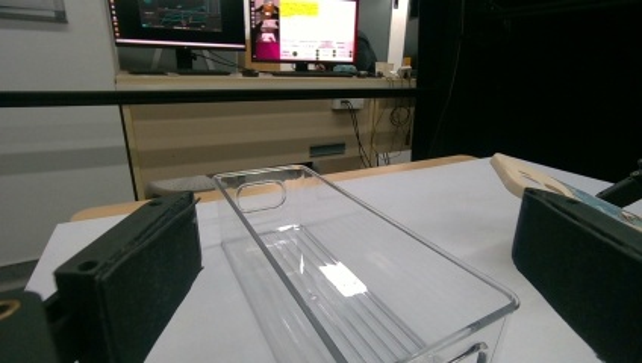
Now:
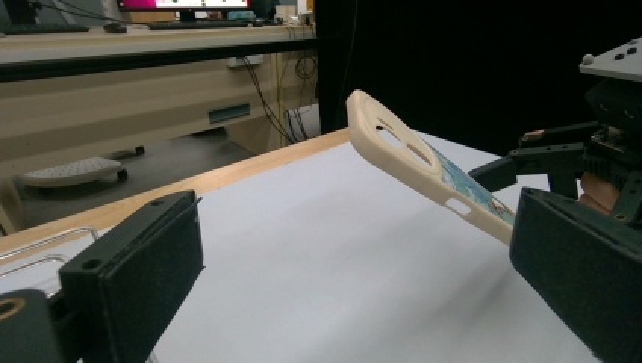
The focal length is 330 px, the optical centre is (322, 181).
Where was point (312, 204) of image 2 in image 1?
[438, 197]
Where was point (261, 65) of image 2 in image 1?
[361, 111]
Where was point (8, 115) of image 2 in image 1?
[166, 132]
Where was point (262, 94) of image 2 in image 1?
[359, 136]
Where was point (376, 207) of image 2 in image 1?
[497, 204]
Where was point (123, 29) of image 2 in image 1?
[256, 74]
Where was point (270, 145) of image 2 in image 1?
hidden
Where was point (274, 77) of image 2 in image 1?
[370, 122]
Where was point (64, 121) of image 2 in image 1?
[200, 141]
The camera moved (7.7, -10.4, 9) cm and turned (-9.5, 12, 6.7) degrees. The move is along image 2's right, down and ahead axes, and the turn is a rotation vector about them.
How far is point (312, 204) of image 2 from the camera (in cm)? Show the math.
In image 1: (438, 197)
Lens distortion: small
With the camera's turn undone = (438, 197) rotated by (9.5, -12, -6.7) degrees = (363, 133)
Shift in y = 133 - 204 = -71 px
Pixels from centre = 133 - 181 = -48 px
Depth = (focal length × move down - pixels from centre × move ahead) / shift = (330 × (-10.4) - (-48) × 9) / (-71) = (-3432 - (-432)) / (-71) = -3000 / (-71) = 42.3 cm
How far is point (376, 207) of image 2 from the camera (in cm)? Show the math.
In image 1: (497, 204)
Lens distortion: small
With the camera's turn undone = (497, 204) rotated by (9.5, -12, -6.7) degrees = (415, 134)
Shift in y = 134 - 207 = -73 px
Pixels from centre = 134 - 181 = -47 px
Depth = (focal length × move down - pixels from centre × move ahead) / shift = (330 × (-10.4) - (-47) × 9) / (-73) = (-3432 - (-423)) / (-73) = -3009 / (-73) = 41.2 cm
